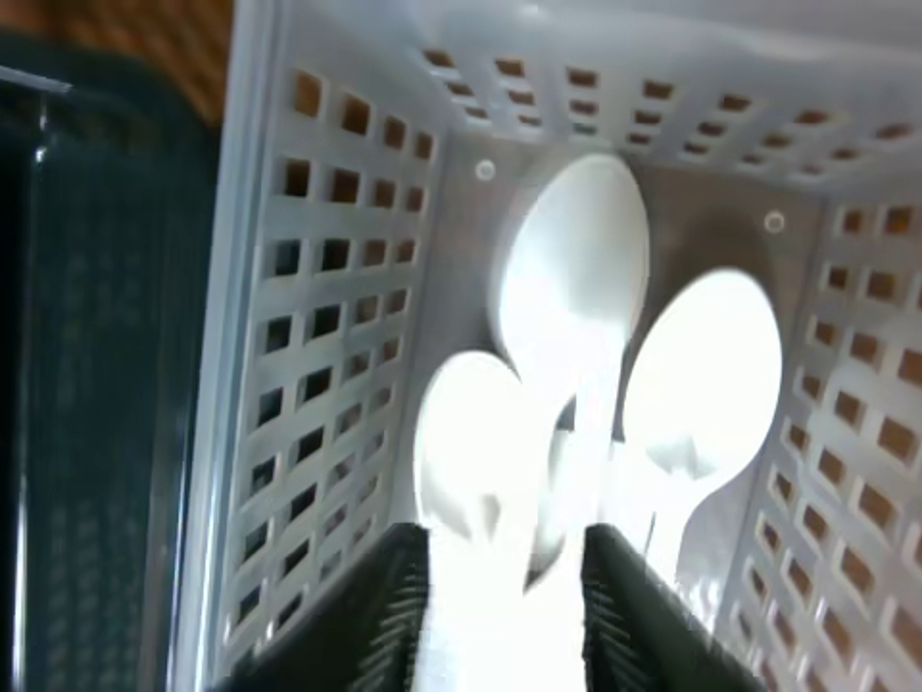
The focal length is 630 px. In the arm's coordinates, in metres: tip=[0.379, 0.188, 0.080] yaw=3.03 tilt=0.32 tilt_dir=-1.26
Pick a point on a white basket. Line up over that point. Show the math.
White basket: pixel (905, 123)
Going straight down, the gripper lands at: (542, 427)
Offset right in the image: about 0.063 m
Offset up in the image: about 0.069 m
Image right, in the arm's axes = (cos(yaw), sin(yaw)) = (cos(3.03), sin(3.03)) = (-0.994, 0.111)
Image up, in the arm's axes = (-sin(yaw), cos(yaw)) = (-0.111, -0.994)
Move = offset right * image right + offset up * image up = 0.063 * (-0.994, 0.111) + 0.069 * (-0.111, -0.994) = (-0.070, -0.062) m
New position = tip + move = (0.379, 0.188) + (-0.070, -0.062) = (0.309, 0.126) m
Length of the move = sqrt((-0.070)^2 + (-0.062)^2) = 0.094 m
Already lined up (within 0.02 m)? 0.094 >= 0.02, so no
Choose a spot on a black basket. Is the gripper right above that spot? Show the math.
Black basket: pixel (52, 145)
Going straight down, the gripper lands at: (542, 427)
Offset right in the image: about -0.143 m
Offset up in the image: about 0.080 m
Image right, in the arm's axes = (cos(yaw), sin(yaw)) = (cos(3.03), sin(3.03)) = (-0.994, 0.111)
Image up, in the arm's axes = (-sin(yaw), cos(yaw)) = (-0.111, -0.994)
Move = offset right * image right + offset up * image up = -0.143 * (-0.994, 0.111) + 0.080 * (-0.111, -0.994) = (0.133, -0.095) m
New position = tip + move = (0.379, 0.188) + (0.133, -0.095) = (0.512, 0.093) m
Length of the move = sqrt(0.133^2 + (-0.095)^2) = 0.163 m
Lined up (within 0.02 m)? 0.163 >= 0.02, so no
